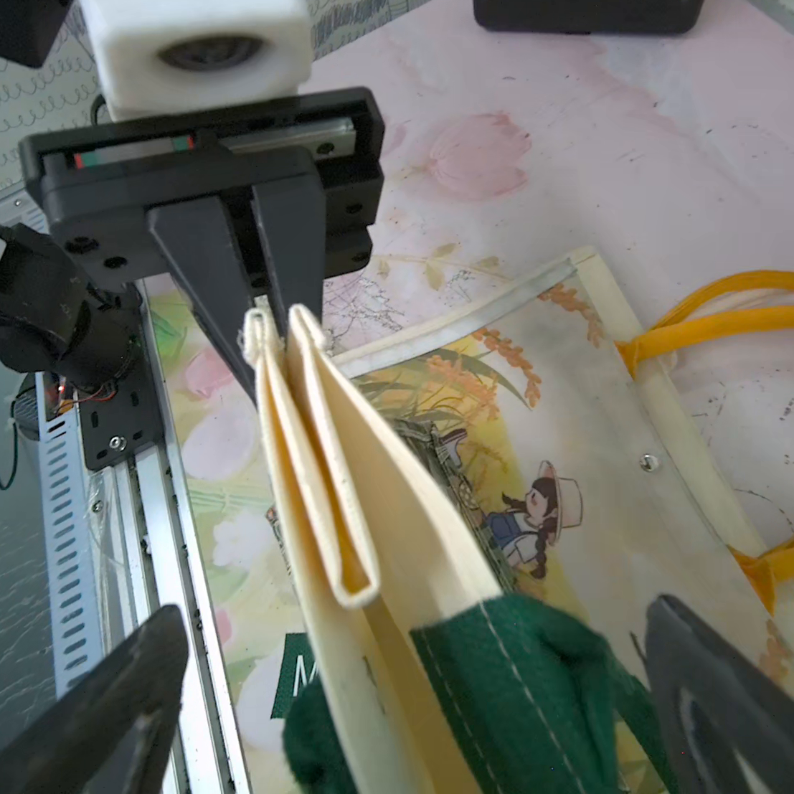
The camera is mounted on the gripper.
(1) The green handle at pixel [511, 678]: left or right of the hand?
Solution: right
